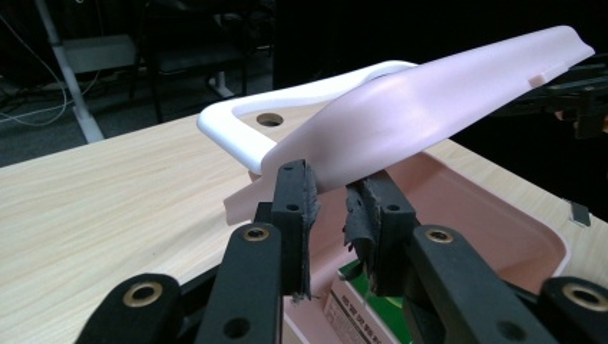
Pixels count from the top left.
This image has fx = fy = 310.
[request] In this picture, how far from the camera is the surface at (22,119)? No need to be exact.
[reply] Around 1484 millimetres.
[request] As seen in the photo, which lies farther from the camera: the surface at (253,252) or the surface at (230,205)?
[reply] The surface at (230,205).
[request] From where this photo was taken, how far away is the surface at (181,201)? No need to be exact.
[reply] Around 398 millimetres.
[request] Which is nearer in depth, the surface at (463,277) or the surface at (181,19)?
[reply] The surface at (463,277).
